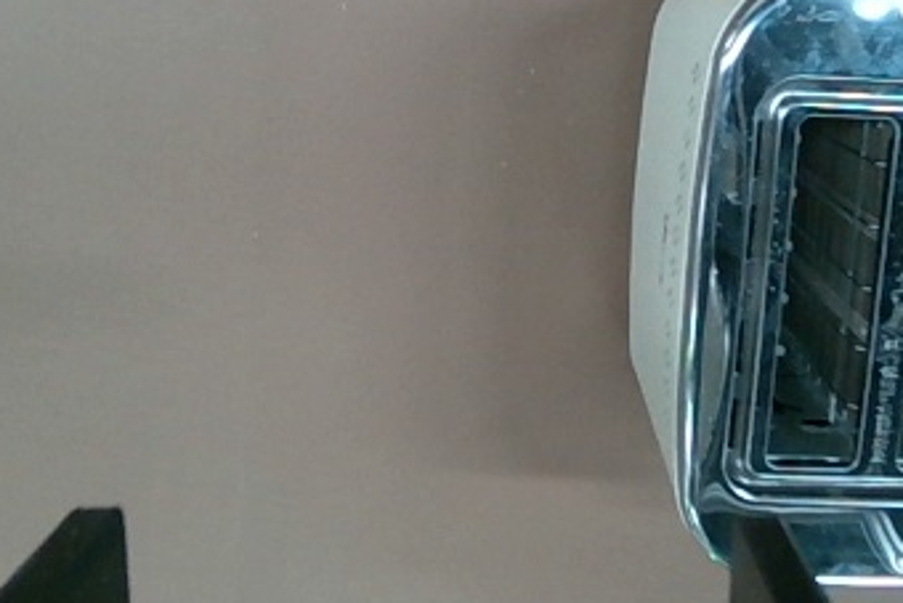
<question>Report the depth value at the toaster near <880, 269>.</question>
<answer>0.389 meters</answer>
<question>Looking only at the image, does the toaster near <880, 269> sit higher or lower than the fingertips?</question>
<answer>Higher</answer>
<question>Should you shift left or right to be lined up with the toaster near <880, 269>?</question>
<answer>Right</answer>
